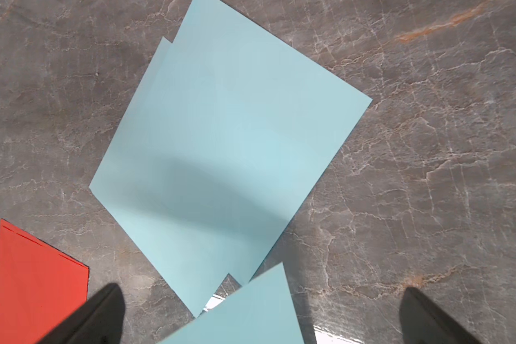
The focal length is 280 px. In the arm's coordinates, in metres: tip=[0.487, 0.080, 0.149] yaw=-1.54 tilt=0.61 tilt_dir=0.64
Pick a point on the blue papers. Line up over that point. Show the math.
Blue papers: pixel (225, 145)
Going straight down, the gripper lands at: (322, 217)
Gap right in the picture: about -0.089 m
Gap up in the picture: about 0.055 m
Picture right, in the arm's axes = (cos(yaw), sin(yaw)) = (cos(-1.54), sin(-1.54)) = (0.031, -1.000)
Picture up, in the arm's axes = (-sin(yaw), cos(yaw)) = (1.000, 0.031)
Move = gap right * picture right + gap up * picture up = -0.089 * (0.031, -1.000) + 0.055 * (1.000, 0.031) = (0.052, 0.091) m
Goal = tip + move = (0.487, 0.080) + (0.052, 0.091) = (0.539, 0.171) m
Distance to move = sqrt(0.052^2 + 0.091^2) = 0.105 m
Already lined up (within 0.02 m)? 0.105 >= 0.02, so no
